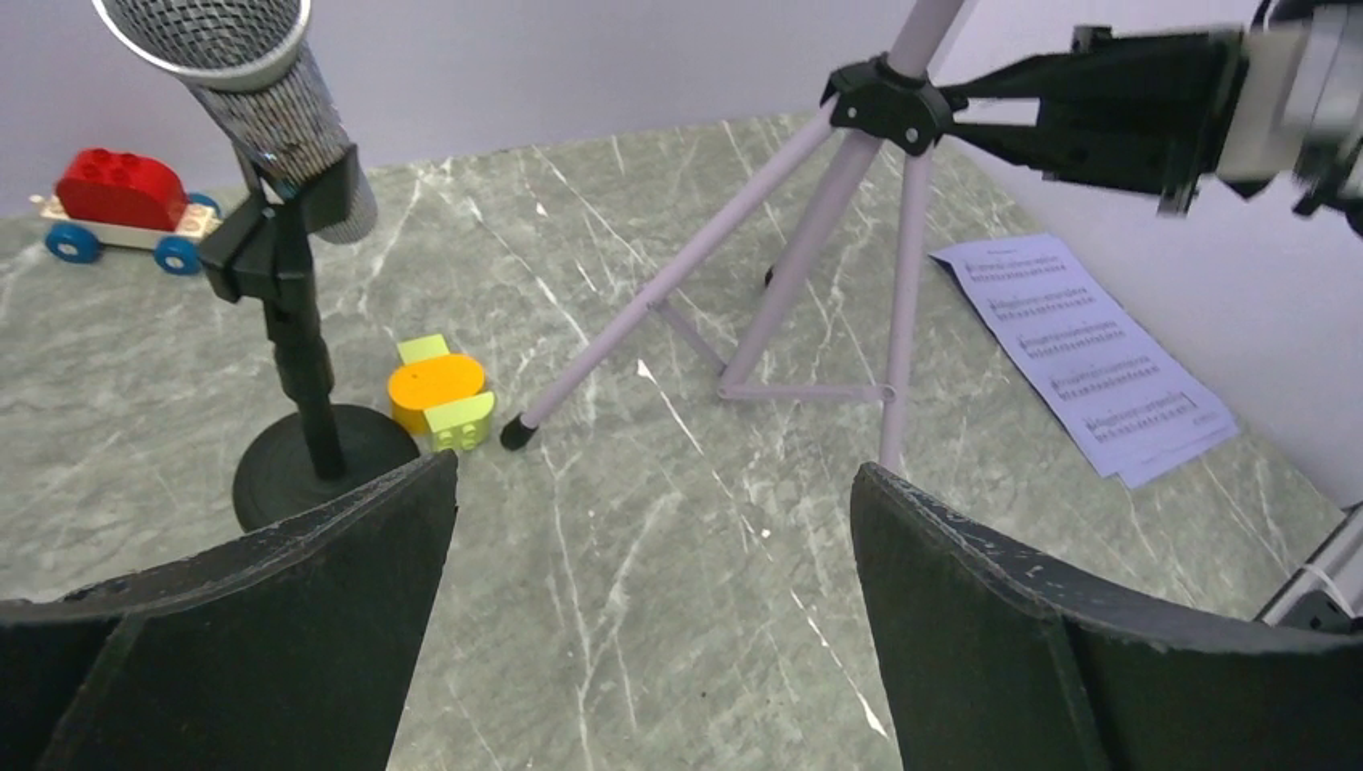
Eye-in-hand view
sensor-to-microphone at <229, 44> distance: 190 millimetres
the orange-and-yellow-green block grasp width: 73 millimetres
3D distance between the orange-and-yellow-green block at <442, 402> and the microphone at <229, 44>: 293 millimetres
